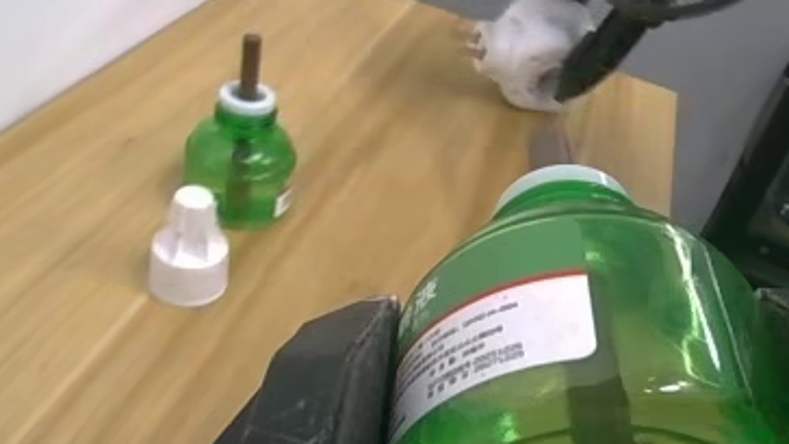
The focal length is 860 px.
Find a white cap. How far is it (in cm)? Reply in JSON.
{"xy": [189, 267], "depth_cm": 29.5}
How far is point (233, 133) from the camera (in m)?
0.329
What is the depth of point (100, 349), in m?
0.277
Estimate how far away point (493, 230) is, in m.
0.094
